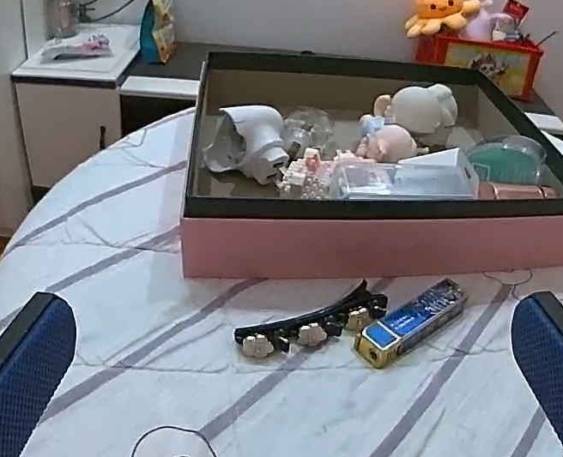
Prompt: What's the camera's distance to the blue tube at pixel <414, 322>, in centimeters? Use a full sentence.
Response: The blue tube at pixel <414, 322> sits 28.8 centimeters from the camera.

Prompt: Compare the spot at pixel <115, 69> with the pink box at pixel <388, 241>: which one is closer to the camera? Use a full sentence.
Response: In this photo, of the spot at pixel <115, 69> and the pink box at pixel <388, 241>, the one closer to the camera is the pink box at pixel <388, 241>.

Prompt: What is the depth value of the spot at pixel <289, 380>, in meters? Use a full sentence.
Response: Seen from the camera, the spot at pixel <289, 380> lies at a depth of 0.267 meters.

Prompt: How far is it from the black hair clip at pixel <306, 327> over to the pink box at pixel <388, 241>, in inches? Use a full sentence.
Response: The direct distance between the black hair clip at pixel <306, 327> and the pink box at pixel <388, 241> works out to 3.0 inches.

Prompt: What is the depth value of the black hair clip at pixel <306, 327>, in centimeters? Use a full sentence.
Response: From the lens, the black hair clip at pixel <306, 327> is about 28.2 centimeters away.

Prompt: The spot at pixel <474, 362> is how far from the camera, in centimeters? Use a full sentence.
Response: Seen from the camera, the spot at pixel <474, 362> lies at a depth of 28.2 centimeters.

